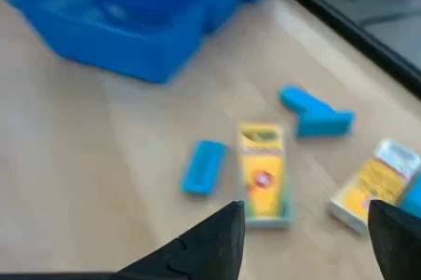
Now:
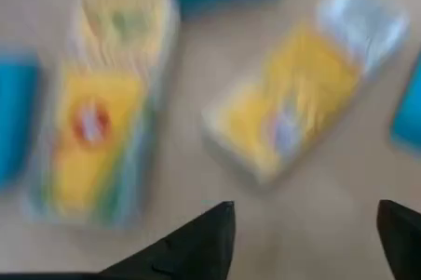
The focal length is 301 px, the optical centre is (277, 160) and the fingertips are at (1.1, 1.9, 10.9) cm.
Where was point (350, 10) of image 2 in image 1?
[394, 150]
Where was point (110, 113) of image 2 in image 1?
[270, 172]
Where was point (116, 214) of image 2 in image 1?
[286, 216]
